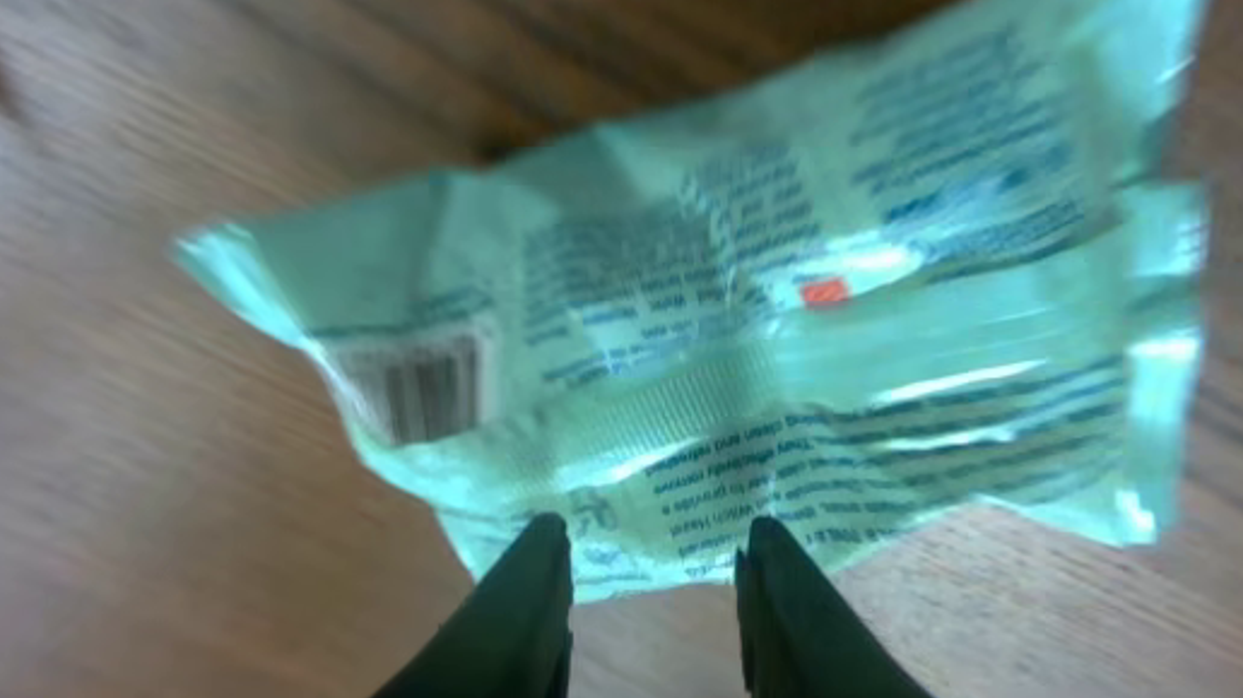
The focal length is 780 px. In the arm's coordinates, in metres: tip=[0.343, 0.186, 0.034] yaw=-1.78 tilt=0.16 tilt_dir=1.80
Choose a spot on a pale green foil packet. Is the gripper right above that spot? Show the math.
Pale green foil packet: at (808, 304)
Spot straight below the gripper: (674, 435)
Offset right in the picture ≈ 0.018 m
Offset up in the picture ≈ 0.019 m
Picture right, in the arm's axes = (cos(yaw), sin(yaw)) = (cos(-1.78), sin(-1.78)) = (-0.208, -0.978)
Picture up, in the arm's axes = (-sin(yaw), cos(yaw)) = (0.978, -0.208)
Move = offset right * picture right + offset up * picture up = 0.018 * (-0.208, -0.978) + 0.019 * (0.978, -0.208) = (0.015, -0.022) m
Goal = tip + move = (0.343, 0.186) + (0.015, -0.022) = (0.358, 0.164) m
Length of the move = sqrt(0.015^2 + (-0.022)^2) = 0.027 m
Lined up (within 0.02 m)? 0.027 >= 0.02, so no
